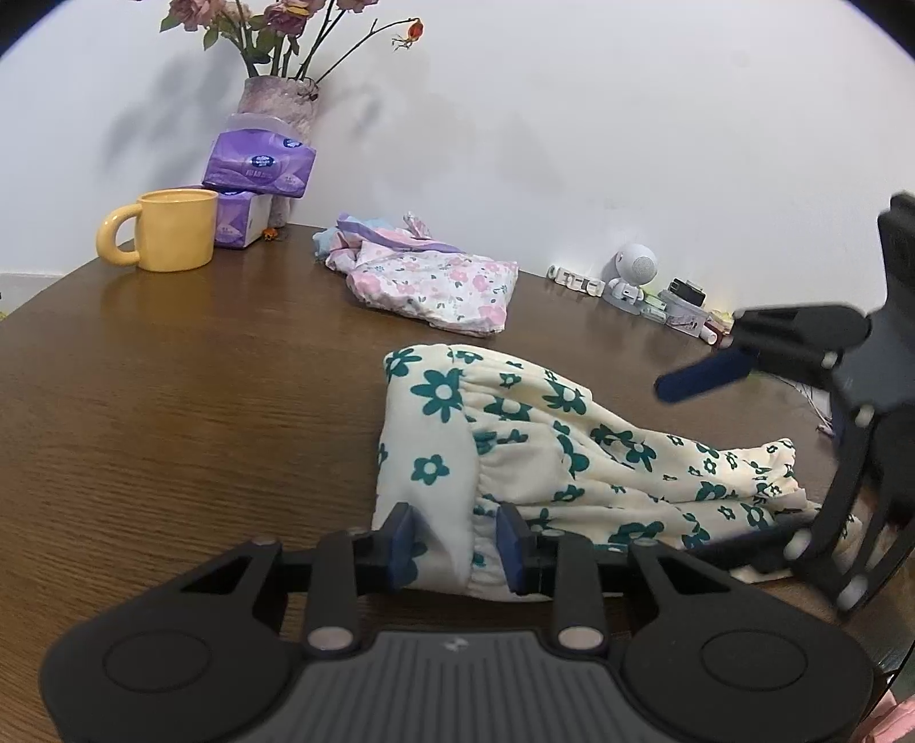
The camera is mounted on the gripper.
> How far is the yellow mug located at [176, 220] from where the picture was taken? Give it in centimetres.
The z-distance from the camera to the yellow mug located at [176, 220] is 32.1 cm.
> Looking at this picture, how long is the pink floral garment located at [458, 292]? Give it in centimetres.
Taking its longest dimension, the pink floral garment located at [458, 292] measures about 15.8 cm.
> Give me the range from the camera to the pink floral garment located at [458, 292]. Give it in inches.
The distance between the lens and the pink floral garment located at [458, 292] is 15.4 in.
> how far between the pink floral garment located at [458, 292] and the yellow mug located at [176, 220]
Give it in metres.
The segment joining the pink floral garment located at [458, 292] and the yellow mug located at [176, 220] has a length of 0.298 m.
